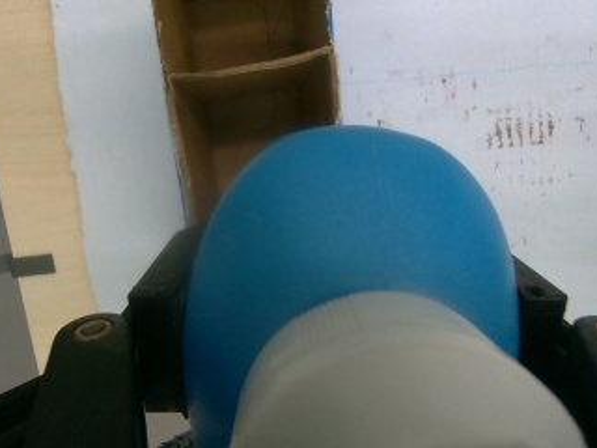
How far does the box lie from the point of view of this shot? Measure in cm.
39.5

